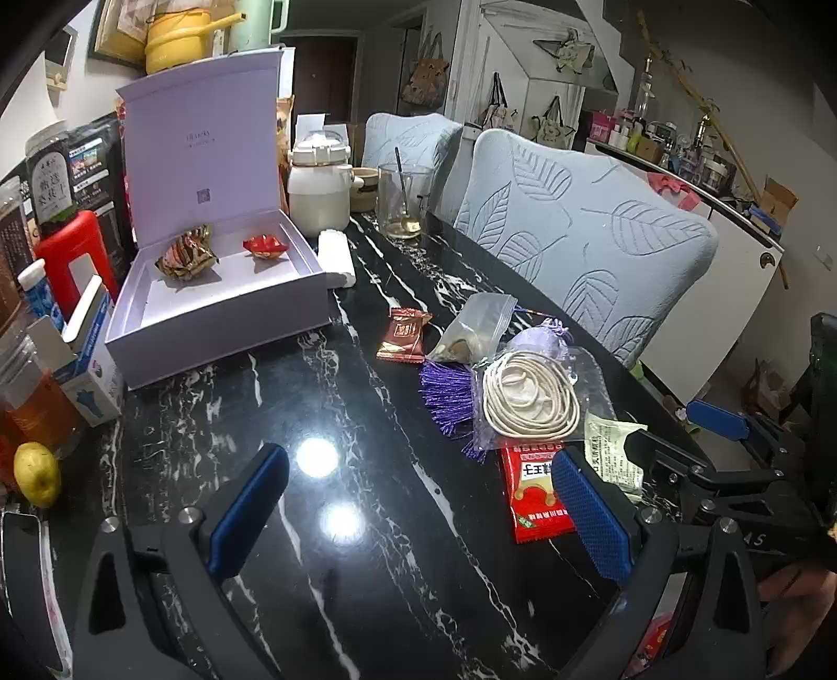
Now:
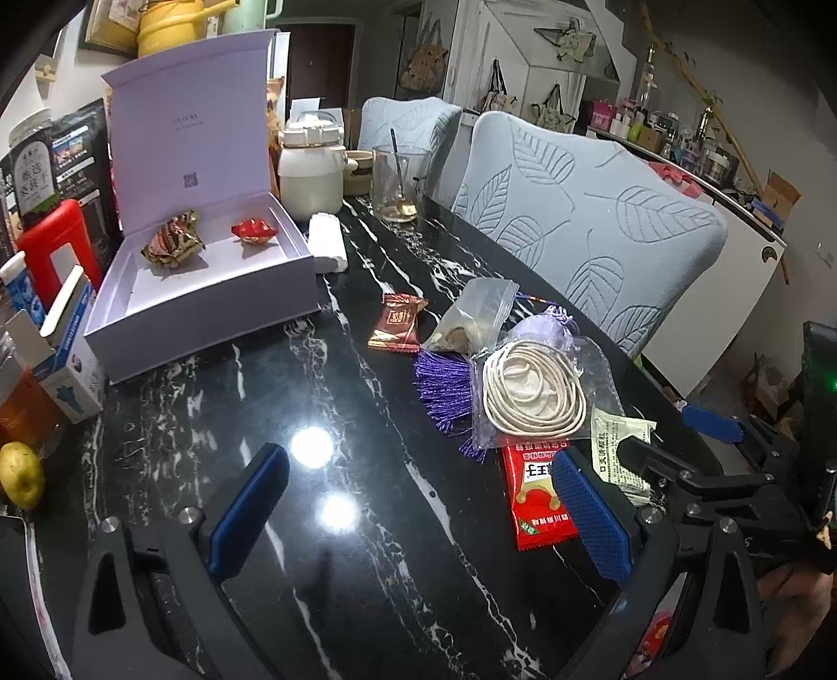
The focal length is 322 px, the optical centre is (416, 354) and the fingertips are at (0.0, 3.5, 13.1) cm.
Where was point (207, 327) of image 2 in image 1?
[222, 338]
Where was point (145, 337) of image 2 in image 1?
[162, 346]
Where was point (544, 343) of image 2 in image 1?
[540, 353]
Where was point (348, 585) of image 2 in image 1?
[359, 574]
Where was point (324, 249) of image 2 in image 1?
[333, 265]
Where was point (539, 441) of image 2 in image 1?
[535, 442]
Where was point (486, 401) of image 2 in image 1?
[486, 407]
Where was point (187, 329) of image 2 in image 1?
[202, 340]
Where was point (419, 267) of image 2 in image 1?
[423, 282]
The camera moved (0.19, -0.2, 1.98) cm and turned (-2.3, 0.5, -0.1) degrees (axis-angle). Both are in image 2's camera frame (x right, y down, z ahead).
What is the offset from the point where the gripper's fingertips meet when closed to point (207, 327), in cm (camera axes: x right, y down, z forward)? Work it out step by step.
In image 1: (222, 338)
Lens distortion: too large to triangulate
Depth ~ 22.6 cm
Right of the camera ~ -17.4 cm
Down from the camera ~ -2.2 cm
From the fingertips = (right, down, depth) - fingertips = (-17.4, -2.2, 22.6) - (0.0, 3.5, 13.1) = (-17.4, -5.7, 9.5) cm
Between the fingers? no
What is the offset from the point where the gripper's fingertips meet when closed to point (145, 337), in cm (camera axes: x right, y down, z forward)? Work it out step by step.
In image 1: (162, 346)
Lens distortion: too large to triangulate
Depth ~ 19.2 cm
Right of the camera ~ -22.1 cm
Down from the camera ~ -1.3 cm
From the fingertips = (right, down, depth) - fingertips = (-22.1, -1.3, 19.2) - (0.0, 3.5, 13.1) = (-22.1, -4.8, 6.1) cm
Between the fingers? no
